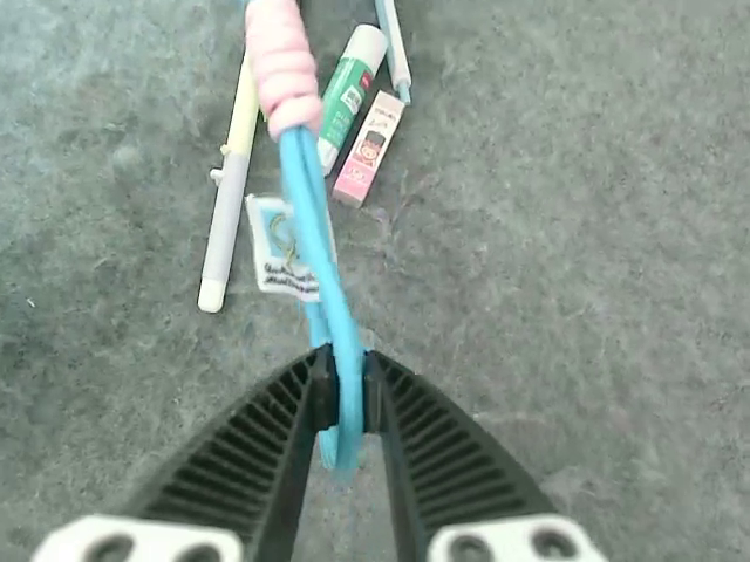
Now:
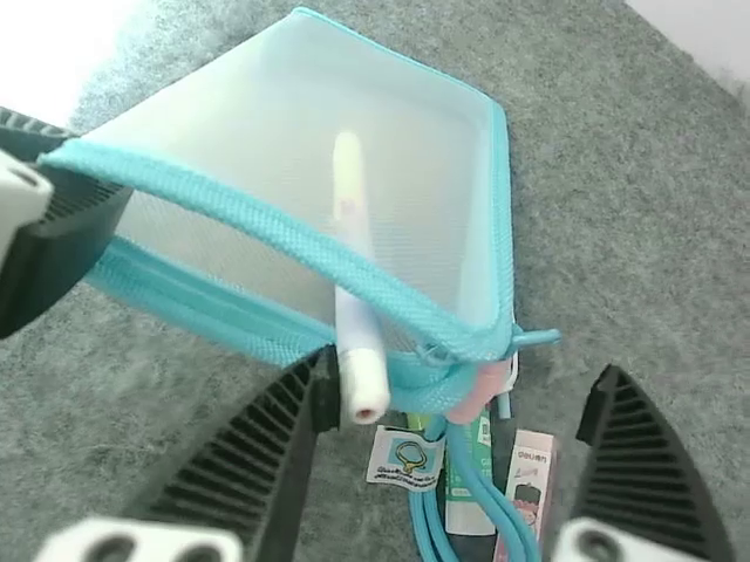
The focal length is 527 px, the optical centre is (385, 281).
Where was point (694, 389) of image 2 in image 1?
[563, 85]
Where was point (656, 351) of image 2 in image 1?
[534, 57]
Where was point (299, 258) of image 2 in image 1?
out of view
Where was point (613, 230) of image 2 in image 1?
out of view
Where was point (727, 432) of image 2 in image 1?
[587, 118]
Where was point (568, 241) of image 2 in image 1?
out of view
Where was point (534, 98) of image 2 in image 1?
out of view
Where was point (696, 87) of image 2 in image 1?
out of view
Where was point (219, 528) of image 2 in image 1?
on the gripper
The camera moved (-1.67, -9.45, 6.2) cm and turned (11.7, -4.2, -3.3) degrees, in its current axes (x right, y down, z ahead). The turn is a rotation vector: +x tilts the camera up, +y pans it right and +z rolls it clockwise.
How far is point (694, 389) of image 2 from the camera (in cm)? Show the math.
Match in image 1: (563, 85)
Lens distortion: small
With the camera's turn undone = (563, 85) rotated by (-11.7, 4.2, 3.3) degrees = (605, 208)
Shift in y = 208 - 389 = -181 px
Pixels from centre = 208 - 281 = -73 px
Depth = (focal length · move down - pixels from centre · move ahead) / shift = (527 · (-9.45) - (-73) · 6.2) / (-181) = (-4980.15 - (-452.6)) / (-181) = -4527.55 / (-181) = 25.0 cm
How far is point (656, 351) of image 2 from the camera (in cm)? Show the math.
Match in image 1: (534, 57)
Lens distortion: small
With the camera's turn undone = (534, 57) rotated by (-11.7, 4.2, 3.3) degrees = (576, 181)
Shift in y = 181 - 351 = -170 px
Pixels from centre = 181 - 281 = -100 px
Depth = (focal length · move down - pixels from centre · move ahead) / shift = (527 · (-9.45) - (-100) · 6.2) / (-170) = (-4980.15 - (-620)) / (-170) = -4360.15 / (-170) = 25.6 cm
